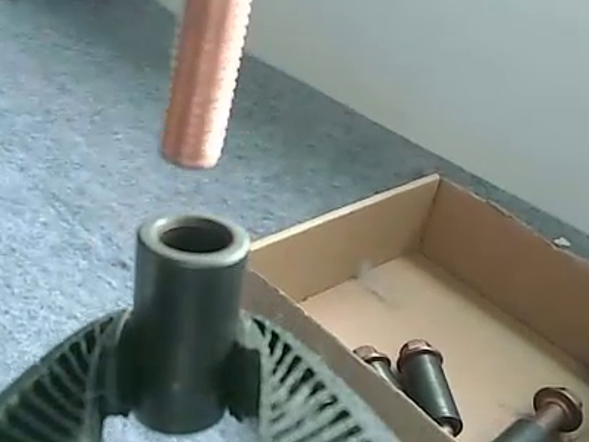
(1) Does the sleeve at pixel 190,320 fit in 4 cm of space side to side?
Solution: yes
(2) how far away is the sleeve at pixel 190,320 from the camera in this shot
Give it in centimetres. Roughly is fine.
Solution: roughly 10 cm
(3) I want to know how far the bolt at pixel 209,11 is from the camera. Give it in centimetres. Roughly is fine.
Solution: roughly 8 cm
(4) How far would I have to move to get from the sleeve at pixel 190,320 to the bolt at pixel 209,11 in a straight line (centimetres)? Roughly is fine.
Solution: roughly 5 cm
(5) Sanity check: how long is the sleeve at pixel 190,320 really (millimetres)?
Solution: roughly 37 mm
